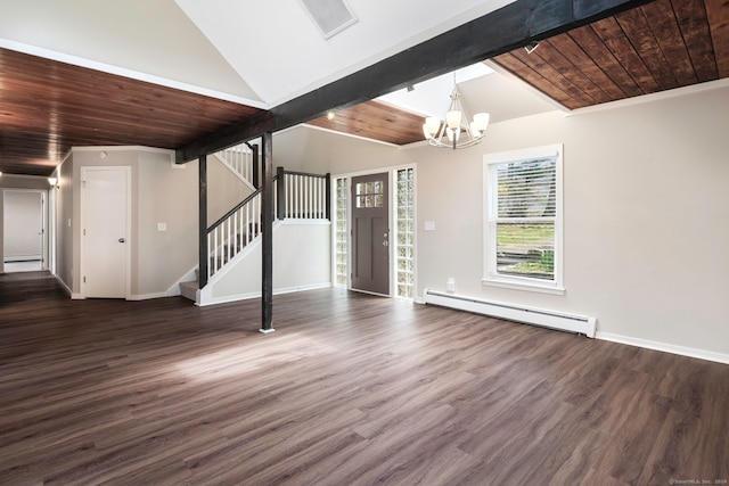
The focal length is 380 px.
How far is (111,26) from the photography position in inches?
124

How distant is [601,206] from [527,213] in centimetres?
82

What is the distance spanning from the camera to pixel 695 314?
11.3ft

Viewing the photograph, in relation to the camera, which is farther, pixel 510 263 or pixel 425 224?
pixel 425 224

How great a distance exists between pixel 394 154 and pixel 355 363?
3.79 m

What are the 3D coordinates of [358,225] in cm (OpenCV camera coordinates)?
(-11, -31, 682)

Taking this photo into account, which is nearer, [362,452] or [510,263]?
[362,452]

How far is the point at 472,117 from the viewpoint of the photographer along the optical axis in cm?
474

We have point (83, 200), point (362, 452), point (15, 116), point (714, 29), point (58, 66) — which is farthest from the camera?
point (83, 200)

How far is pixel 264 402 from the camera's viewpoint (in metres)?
2.57

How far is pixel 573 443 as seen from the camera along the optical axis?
82.6 inches

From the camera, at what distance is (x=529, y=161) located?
4.60m

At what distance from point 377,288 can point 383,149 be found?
92.5 inches

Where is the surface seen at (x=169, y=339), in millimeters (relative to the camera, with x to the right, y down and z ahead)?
(-2050, 1016, 3951)

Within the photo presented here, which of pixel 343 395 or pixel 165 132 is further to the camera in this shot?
pixel 165 132

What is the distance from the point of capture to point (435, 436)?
2162 millimetres

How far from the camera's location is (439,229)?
5.52m

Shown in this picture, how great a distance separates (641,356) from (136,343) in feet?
16.0

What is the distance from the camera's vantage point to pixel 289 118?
3820 mm

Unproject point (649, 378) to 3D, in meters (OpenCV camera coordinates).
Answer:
(2.25, 1.07, 2.97)

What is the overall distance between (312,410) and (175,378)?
1248 mm

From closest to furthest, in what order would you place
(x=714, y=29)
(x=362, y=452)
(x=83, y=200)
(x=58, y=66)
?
(x=362, y=452), (x=714, y=29), (x=58, y=66), (x=83, y=200)

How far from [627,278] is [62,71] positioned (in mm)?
5485
